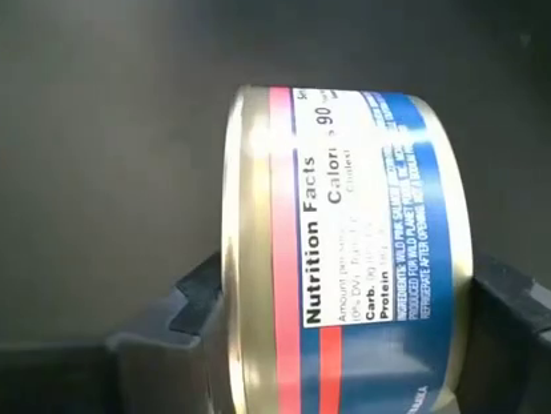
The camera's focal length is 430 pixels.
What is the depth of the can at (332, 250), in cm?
7.8
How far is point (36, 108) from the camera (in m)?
0.202
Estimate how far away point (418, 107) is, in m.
0.096
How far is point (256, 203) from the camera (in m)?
0.079
